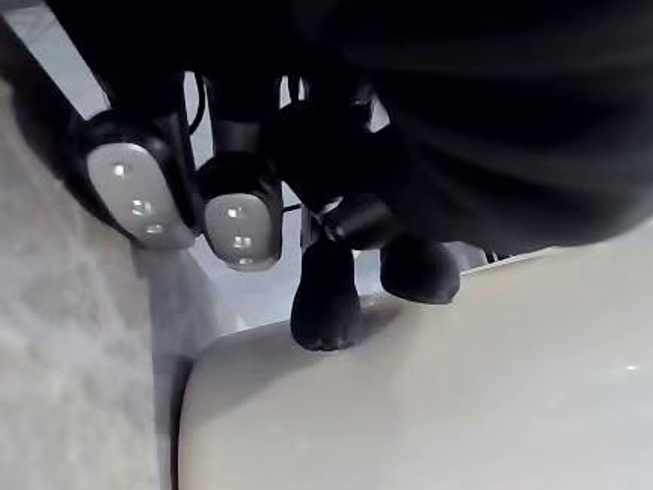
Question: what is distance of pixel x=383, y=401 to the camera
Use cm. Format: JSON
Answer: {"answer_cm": 9.8}

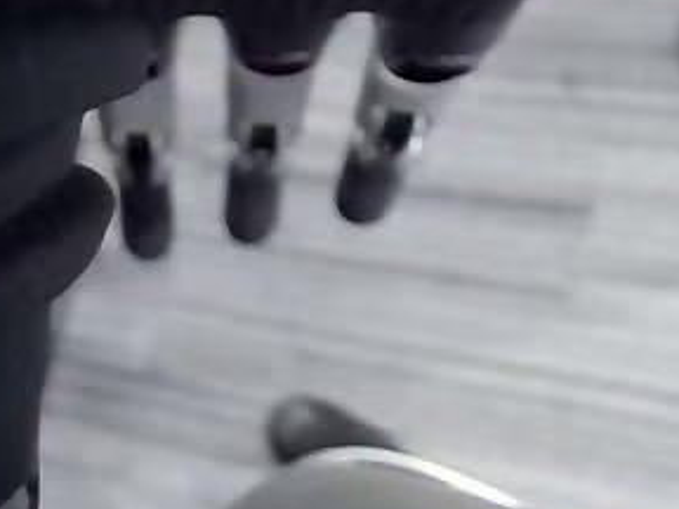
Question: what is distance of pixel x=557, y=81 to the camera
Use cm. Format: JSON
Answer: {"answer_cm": 61.0}

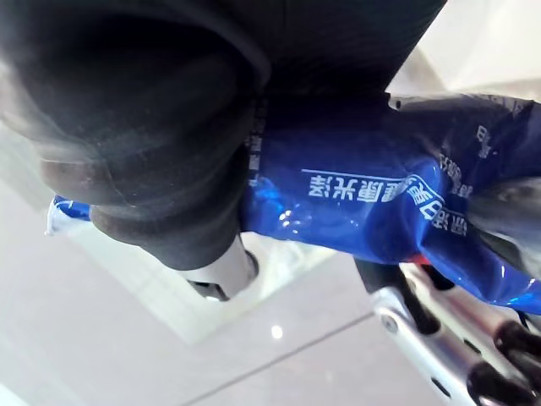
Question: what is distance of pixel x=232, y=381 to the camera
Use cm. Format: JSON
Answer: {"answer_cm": 80.5}

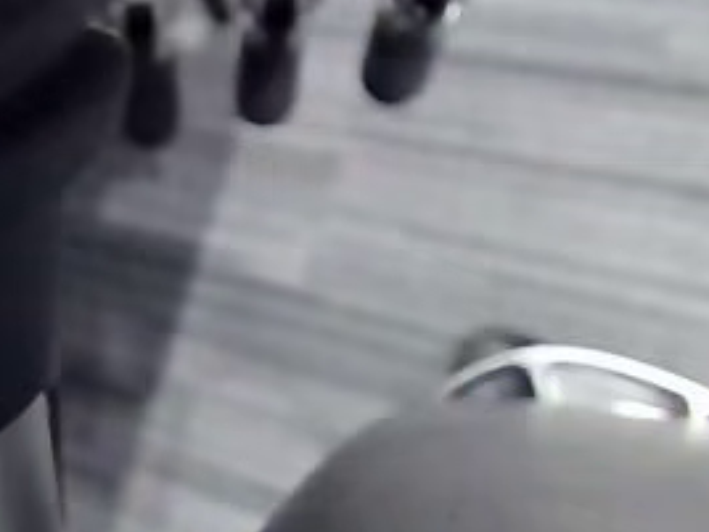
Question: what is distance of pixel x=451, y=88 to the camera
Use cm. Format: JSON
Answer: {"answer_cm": 58.8}

